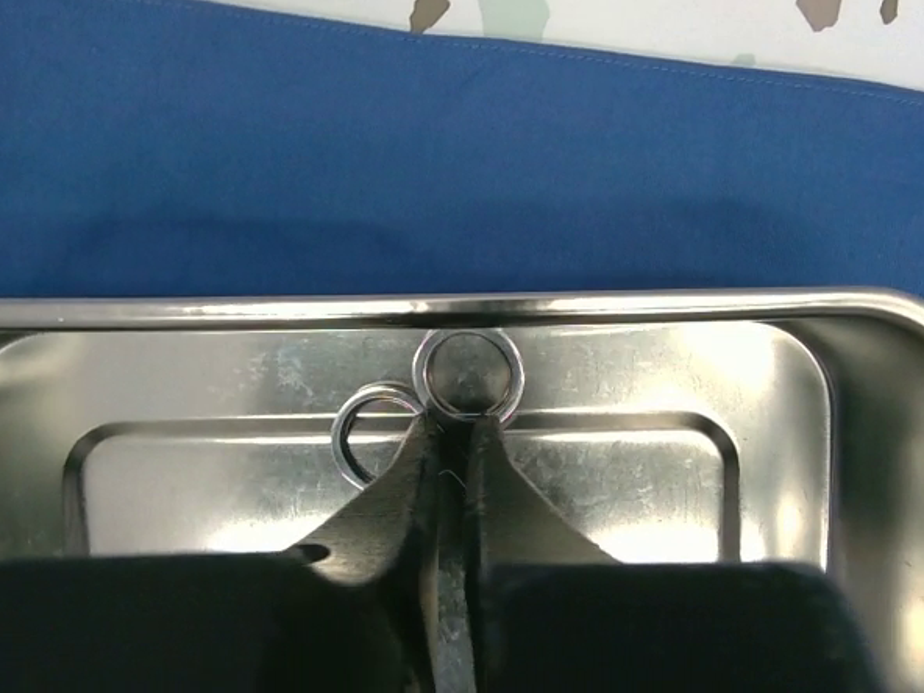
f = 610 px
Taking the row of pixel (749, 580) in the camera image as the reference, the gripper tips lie above it.
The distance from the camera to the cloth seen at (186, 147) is 15 cm.
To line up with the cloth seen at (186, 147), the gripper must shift left.
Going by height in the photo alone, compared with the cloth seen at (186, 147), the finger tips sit lower.
